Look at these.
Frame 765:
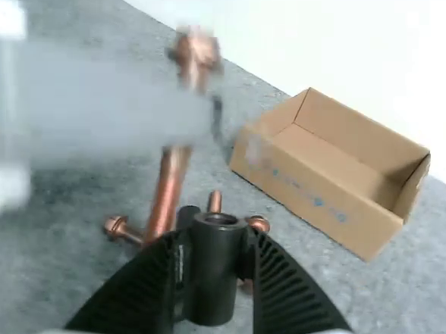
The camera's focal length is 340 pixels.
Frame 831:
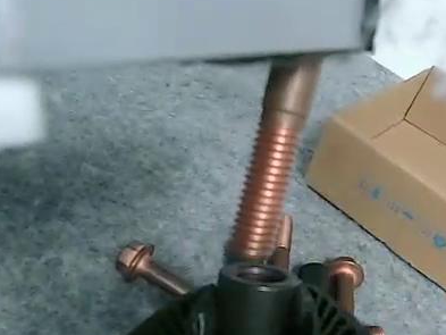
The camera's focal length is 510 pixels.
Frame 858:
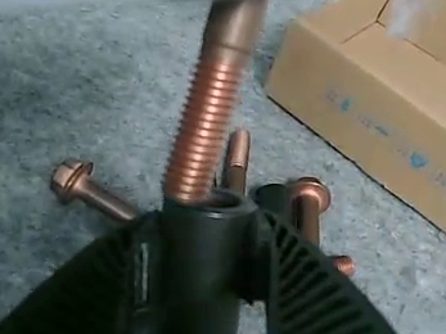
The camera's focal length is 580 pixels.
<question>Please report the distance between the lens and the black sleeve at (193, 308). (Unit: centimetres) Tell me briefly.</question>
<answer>The black sleeve at (193, 308) lies at roughly 12 cm from the camera.</answer>
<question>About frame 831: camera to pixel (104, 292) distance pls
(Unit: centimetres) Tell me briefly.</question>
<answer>Looking through the camera, pixel (104, 292) is about 23 cm away.</answer>
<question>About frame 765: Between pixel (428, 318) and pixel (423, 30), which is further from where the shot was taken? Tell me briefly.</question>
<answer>When pixel (423, 30) and pixel (428, 318) are compared by camera distance, the farther is pixel (423, 30).</answer>
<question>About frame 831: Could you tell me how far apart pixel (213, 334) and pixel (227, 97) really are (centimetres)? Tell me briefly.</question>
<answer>From pixel (213, 334) to pixel (227, 97) it is 28 cm.</answer>
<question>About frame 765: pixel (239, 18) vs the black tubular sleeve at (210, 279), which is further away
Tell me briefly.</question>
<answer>Of the two, pixel (239, 18) and the black tubular sleeve at (210, 279), the farther is pixel (239, 18).</answer>
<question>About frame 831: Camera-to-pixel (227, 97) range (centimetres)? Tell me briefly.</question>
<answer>In camera coordinates, pixel (227, 97) has a depth of 38 cm.</answer>
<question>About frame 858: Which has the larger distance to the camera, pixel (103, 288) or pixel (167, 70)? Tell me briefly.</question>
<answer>Of pixel (103, 288) and pixel (167, 70), the more remote from the camera is pixel (167, 70).</answer>
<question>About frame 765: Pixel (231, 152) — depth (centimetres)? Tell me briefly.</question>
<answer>The estimated depth of pixel (231, 152) from the camera is 35 cm.</answer>
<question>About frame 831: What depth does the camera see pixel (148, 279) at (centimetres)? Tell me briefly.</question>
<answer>Measured from the camera, pixel (148, 279) is 24 cm away.</answer>
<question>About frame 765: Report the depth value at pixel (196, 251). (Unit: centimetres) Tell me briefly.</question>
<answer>The camera is separated from pixel (196, 251) by 12 cm.</answer>
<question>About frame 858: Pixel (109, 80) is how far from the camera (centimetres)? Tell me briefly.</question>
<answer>The estimated depth of pixel (109, 80) from the camera is 30 cm.</answer>
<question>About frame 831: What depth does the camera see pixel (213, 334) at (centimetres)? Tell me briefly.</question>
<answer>The depth of pixel (213, 334) is 12 cm.</answer>
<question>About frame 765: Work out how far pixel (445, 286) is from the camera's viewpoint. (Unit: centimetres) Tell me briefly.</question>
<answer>From the lens, pixel (445, 286) is about 28 cm away.</answer>
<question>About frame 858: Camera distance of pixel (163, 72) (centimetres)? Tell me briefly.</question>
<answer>From the lens, pixel (163, 72) is about 31 cm away.</answer>
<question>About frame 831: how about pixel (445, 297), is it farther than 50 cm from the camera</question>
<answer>no</answer>
